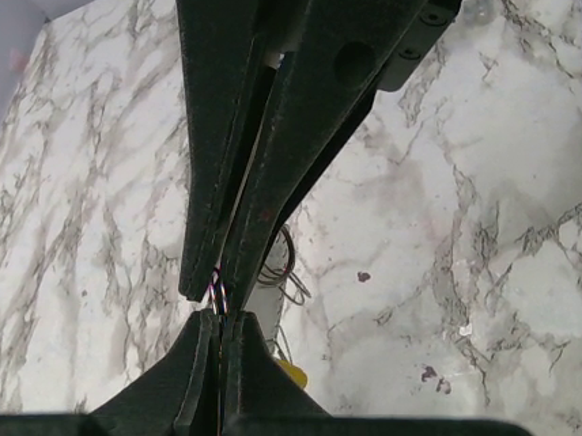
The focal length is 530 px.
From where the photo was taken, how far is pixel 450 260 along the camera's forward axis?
343mm

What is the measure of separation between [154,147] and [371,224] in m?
0.27

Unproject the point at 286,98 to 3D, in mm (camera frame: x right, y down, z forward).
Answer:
(-1, -24, 110)

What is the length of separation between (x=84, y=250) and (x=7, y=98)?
390 millimetres

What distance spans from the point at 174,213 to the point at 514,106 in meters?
0.29

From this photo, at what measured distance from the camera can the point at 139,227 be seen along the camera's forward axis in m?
0.50

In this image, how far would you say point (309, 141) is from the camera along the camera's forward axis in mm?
114

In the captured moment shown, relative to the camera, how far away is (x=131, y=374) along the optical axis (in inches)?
16.44

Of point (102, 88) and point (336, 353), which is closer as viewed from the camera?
point (336, 353)

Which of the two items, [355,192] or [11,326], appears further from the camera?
[11,326]

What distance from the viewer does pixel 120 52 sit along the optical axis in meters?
0.67

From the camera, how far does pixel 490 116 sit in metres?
0.38

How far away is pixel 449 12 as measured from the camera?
12.5 centimetres

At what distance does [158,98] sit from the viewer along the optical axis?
0.58 metres

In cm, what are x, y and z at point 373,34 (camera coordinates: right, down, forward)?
(1.4, -3.2, 9.8)

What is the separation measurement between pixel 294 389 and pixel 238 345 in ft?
0.08

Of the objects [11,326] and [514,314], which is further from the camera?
[11,326]

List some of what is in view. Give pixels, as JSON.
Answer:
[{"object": "thin grey keyring", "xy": [215, 288]}]
